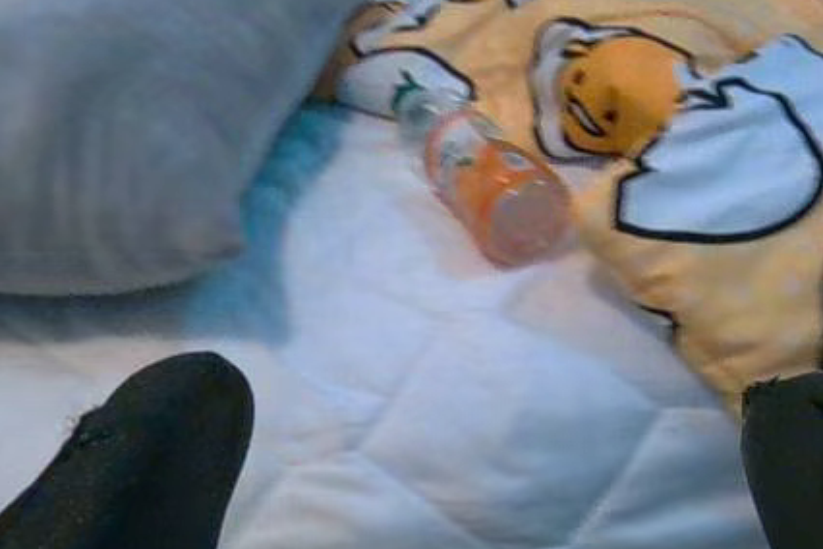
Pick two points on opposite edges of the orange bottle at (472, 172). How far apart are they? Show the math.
Physical size ~ 5.5 cm
Endpoints: (438, 199), (510, 143)
Size in the image = sqrt((510 - 438)**2 + (199 - 143)**2) = 91 px
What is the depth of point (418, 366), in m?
0.40
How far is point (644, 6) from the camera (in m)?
0.50
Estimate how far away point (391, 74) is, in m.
0.58
